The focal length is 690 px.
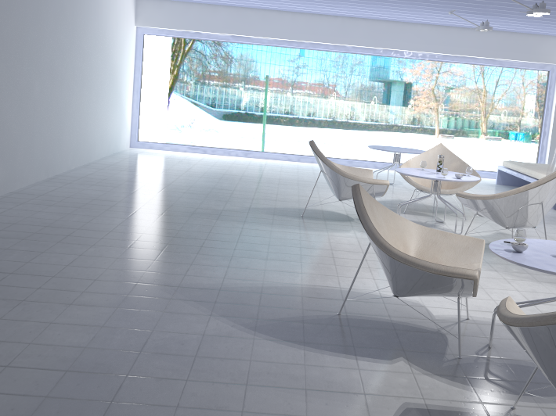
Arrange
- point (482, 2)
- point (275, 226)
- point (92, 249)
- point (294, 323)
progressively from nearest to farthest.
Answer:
point (294, 323), point (92, 249), point (275, 226), point (482, 2)

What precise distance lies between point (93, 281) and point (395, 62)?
9.88 m

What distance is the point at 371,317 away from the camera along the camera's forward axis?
3.95m

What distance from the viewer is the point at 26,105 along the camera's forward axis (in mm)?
7014

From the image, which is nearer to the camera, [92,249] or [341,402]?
[341,402]

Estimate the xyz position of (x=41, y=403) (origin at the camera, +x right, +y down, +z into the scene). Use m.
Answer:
(-0.89, 0.73, 2.68)

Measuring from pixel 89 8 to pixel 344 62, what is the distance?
5.58m

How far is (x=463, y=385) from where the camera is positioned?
3.12 m

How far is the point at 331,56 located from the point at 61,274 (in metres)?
9.55

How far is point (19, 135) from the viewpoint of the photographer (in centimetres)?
691

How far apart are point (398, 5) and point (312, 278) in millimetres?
5900

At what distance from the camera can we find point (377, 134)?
1321 cm

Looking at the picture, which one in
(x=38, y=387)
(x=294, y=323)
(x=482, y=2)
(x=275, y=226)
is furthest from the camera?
(x=482, y=2)

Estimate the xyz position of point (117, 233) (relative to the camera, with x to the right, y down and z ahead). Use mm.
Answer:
(-1249, 197, 5497)

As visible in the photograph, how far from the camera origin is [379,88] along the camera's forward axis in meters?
13.1

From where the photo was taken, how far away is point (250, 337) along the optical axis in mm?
3506

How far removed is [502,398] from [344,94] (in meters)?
10.5

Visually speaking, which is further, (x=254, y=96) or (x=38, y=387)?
(x=254, y=96)

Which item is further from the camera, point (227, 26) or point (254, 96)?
point (254, 96)

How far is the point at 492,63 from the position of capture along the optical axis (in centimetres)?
1133

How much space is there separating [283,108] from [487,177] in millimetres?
4008

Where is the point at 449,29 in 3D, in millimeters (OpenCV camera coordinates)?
(2804, -2918, 11114)

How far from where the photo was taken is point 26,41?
270 inches
